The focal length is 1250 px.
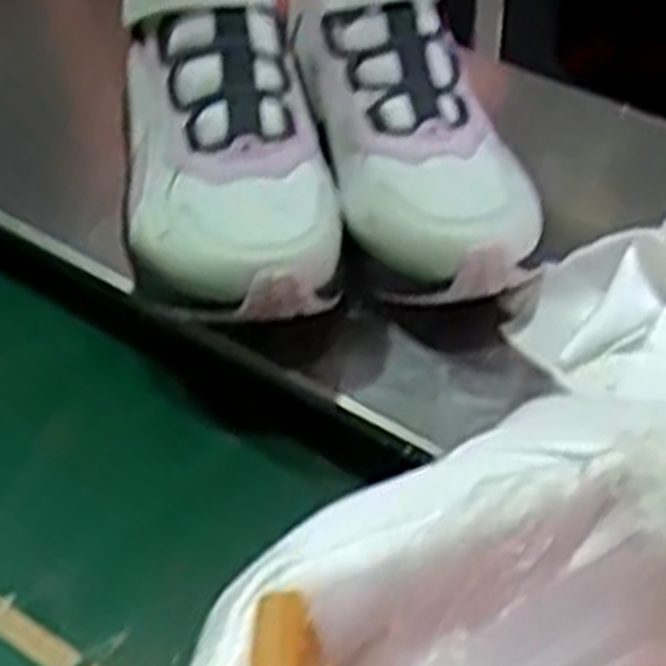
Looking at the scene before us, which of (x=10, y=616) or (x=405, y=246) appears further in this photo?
(x=405, y=246)

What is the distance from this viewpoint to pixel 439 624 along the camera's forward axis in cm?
16.5

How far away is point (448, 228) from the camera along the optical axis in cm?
50.4

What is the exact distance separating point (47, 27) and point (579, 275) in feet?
2.584

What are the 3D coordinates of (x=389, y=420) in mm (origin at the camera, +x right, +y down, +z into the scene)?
(23, 35, 498)

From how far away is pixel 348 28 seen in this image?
54.4 cm

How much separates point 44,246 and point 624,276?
26.9 cm

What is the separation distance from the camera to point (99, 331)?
23.44 inches

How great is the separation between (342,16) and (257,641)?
1.438 ft

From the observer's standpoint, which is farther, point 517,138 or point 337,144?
point 517,138

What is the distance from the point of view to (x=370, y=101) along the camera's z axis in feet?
1.777

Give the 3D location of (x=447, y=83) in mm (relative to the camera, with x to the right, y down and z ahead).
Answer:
(51, -110, 552)

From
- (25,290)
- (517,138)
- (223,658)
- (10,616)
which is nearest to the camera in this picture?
(223,658)

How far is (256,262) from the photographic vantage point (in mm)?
496

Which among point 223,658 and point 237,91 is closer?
point 223,658

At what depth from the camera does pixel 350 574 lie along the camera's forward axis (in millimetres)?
167

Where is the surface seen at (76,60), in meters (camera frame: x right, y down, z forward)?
(-0.239, -0.254, 1.190)

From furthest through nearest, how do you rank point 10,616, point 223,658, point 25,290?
point 25,290 → point 10,616 → point 223,658

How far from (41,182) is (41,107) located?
3.06 inches

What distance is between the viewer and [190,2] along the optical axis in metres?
0.539

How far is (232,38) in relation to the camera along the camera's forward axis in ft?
1.761

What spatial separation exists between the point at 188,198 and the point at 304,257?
59 millimetres

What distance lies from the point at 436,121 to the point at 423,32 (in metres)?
0.044
